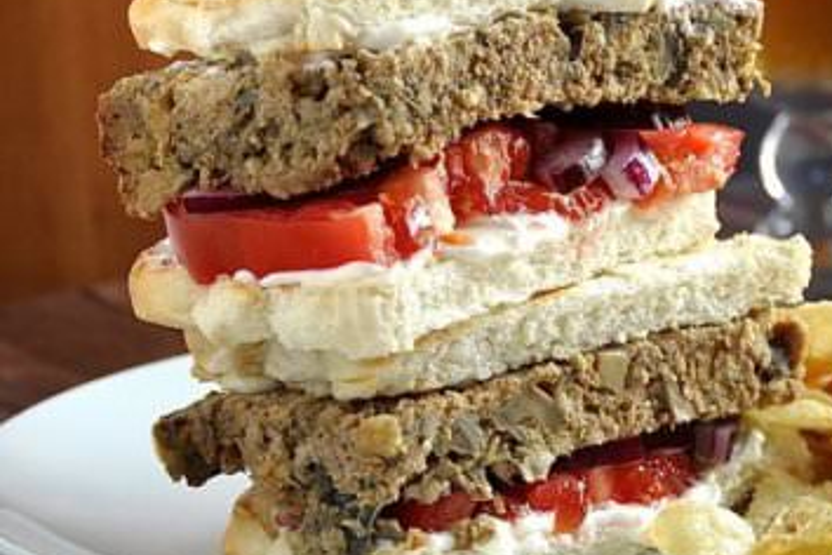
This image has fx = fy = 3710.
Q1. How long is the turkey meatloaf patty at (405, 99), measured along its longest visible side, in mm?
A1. about 117 millimeters

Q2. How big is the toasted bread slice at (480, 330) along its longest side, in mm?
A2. about 111 millimeters

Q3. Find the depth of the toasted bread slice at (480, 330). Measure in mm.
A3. about 660 millimeters

